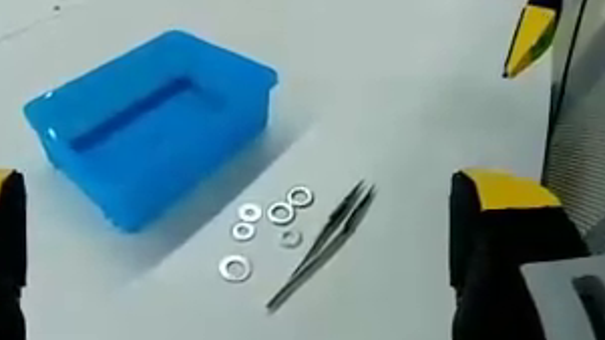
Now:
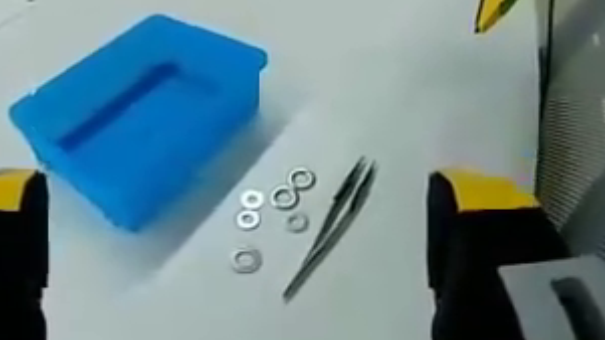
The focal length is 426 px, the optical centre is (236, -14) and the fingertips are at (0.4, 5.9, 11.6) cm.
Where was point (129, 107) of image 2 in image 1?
[142, 115]
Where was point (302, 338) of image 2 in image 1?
out of view
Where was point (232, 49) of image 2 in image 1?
[244, 67]
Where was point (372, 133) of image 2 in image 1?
[377, 158]
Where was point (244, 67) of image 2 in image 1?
[255, 85]
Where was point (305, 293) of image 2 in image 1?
[290, 306]
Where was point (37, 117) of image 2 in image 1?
[52, 118]
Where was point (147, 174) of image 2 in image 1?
[151, 179]
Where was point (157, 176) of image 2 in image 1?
[161, 182]
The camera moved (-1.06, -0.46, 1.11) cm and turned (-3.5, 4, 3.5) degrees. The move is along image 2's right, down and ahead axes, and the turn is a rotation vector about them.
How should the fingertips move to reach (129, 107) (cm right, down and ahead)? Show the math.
Match in image 1: (142, 115)
Lens distortion: too large to triangulate
Estimated depth ≈ 33.9 cm
Right of the camera ≈ -9.0 cm
Down from the camera ≈ 10.2 cm
From the fingertips = (right, down, depth) - fingertips = (-9.0, 10.2, 33.9) - (0.4, 5.9, 11.6) = (-9.4, 4.3, 22.3) cm
Is that point where the fingertips would close? no
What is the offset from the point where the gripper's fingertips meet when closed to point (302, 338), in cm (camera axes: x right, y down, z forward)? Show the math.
Match in image 1: out of view, so can't triangulate
Estimated depth ≈ 16.7 cm
Right of the camera ≈ 3.5 cm
Down from the camera ≈ 18.8 cm
From the fingertips = (right, down, depth) - fingertips = (3.5, 18.8, 16.7) - (0.4, 5.9, 11.6) = (3.1, 12.9, 5.1) cm
Is that point where the fingertips would close? no
